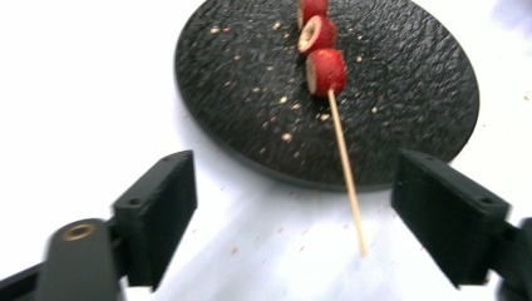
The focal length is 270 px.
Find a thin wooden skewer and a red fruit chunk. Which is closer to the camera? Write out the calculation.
Thin wooden skewer: pixel (348, 174), depth ≈ 14.3 cm
Red fruit chunk: pixel (325, 65), depth ≈ 17.1 cm
Compare the depths: 14.3 < 17.1
Answer: thin wooden skewer
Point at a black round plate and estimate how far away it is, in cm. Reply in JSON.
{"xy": [409, 97], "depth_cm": 18.8}
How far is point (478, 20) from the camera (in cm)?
25.9
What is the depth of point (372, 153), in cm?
16.0
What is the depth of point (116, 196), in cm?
15.4
